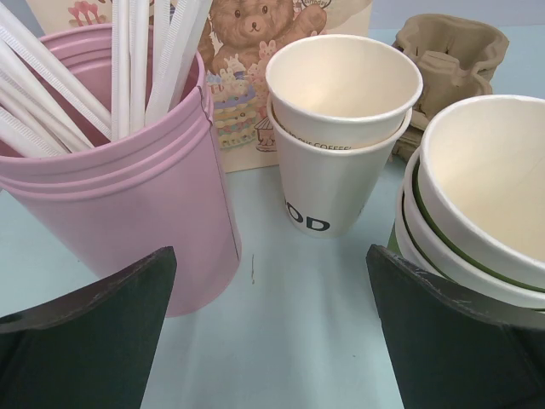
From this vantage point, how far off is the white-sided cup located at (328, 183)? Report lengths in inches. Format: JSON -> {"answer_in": 8.1}
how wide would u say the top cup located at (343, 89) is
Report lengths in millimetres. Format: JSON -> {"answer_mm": 80}
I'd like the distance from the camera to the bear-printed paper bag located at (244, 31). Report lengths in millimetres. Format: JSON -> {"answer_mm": 224}
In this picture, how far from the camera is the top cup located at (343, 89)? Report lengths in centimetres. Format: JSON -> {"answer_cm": 23.7}
